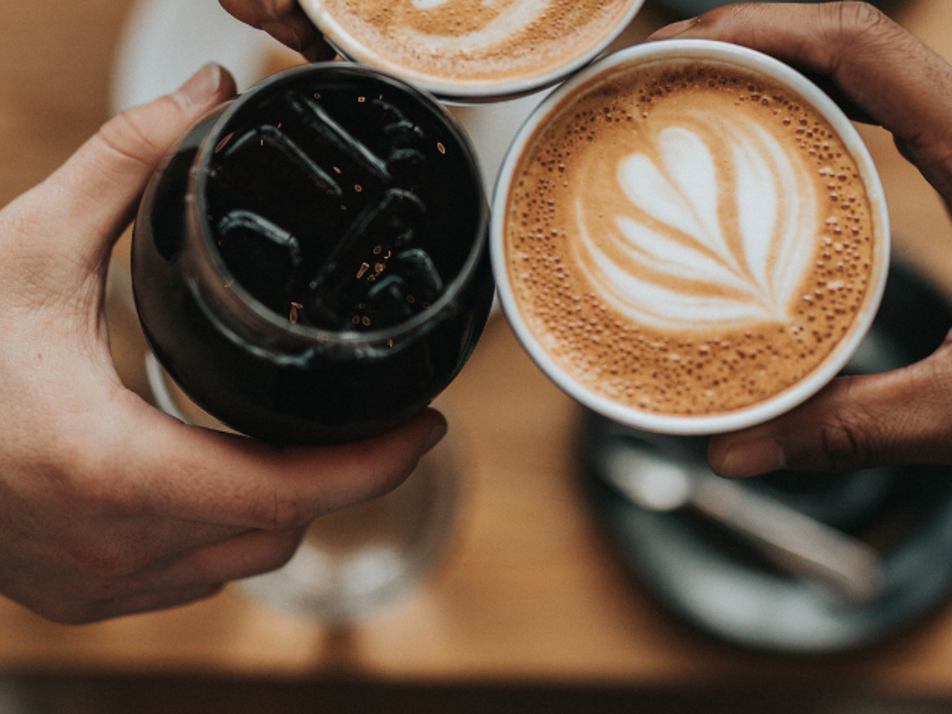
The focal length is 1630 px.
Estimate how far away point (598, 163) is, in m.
0.420
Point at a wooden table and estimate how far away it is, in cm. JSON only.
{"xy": [44, 96], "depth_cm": 57.3}
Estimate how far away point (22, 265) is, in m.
0.408
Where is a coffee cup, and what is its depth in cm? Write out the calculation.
Position in the image: (688, 237)
Edge pixels: (500, 176), (879, 298)
Size in pixels = √((879 − 500)² + (298 − 176)²) = 398 px
True size ≈ 10.2 cm
Depth = focal length × true size / size in pixels = 1630 × 10.2 / 398 = 41.8 cm
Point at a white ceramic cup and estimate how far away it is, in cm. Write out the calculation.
Position in the image: (725, 61)
Edge pixels: (667, 40), (721, 429)
Size in pixels = √((721 − 667)² + (429 − 40)²) = 393 px
True size ≈ 9.8 cm
Depth = focal length × true size / size in pixels = 1630 × 9.8 / 393 = 40.6 cm
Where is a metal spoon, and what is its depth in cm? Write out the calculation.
Position in the image: (747, 520)
Edge pixels: (598, 453), (884, 581)
Size in pixels = √((884 − 598)² + (581 − 453)²) = 313 px
True size ≈ 10.9 cm
Depth = focal length × true size / size in pixels = 1630 × 10.9 / 313 = 56.8 cm
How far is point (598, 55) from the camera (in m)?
0.414
